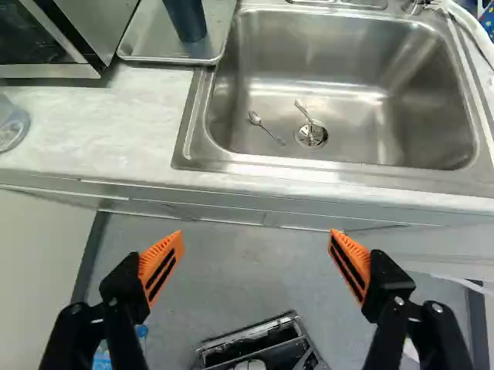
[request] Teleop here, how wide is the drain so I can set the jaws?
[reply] around 10.6 centimetres
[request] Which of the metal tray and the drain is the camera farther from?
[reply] the drain
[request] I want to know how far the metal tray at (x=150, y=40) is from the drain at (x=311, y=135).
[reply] around 49.2 centimetres
